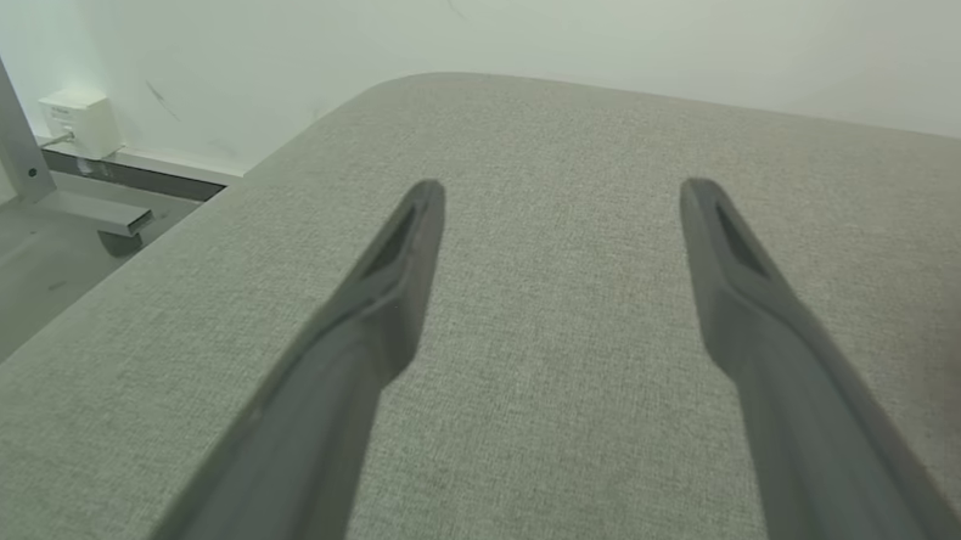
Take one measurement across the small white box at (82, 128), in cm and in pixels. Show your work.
Actual span ≈ 11.3 cm
Opposite edges: (69, 89), (94, 159)
Span in the image = √((94 − 69)² + (159 − 89)²) = 74 px
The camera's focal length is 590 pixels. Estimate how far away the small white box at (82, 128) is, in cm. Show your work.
Distance from the camera = focal length × actual span / span in the image = 590 × 11.3 / 74 = 90.1 cm
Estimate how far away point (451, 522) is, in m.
0.201
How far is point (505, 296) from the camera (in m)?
0.287
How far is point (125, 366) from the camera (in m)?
0.254
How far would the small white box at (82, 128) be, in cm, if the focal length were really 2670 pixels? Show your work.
Distance from the camera = focal length × actual span / span in the image = 2670 × 11.3 / 74 = 407.7 cm
